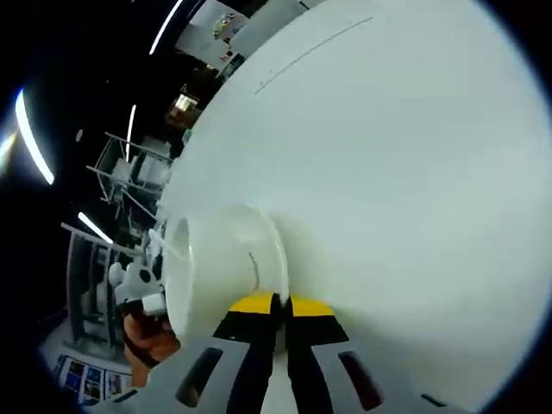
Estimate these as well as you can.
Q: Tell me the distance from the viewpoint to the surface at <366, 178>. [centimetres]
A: That's 11.2 centimetres.
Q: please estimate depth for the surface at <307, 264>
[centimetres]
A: Estimated at 12.6 centimetres.
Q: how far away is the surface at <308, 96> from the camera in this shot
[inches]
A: Estimated at 7.5 inches.
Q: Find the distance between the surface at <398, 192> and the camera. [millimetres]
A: It's roughly 93 millimetres from the lens.
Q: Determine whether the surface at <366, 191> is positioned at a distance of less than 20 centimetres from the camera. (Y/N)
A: Y
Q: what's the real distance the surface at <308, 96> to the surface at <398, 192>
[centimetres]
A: I'd say 16.4 centimetres.
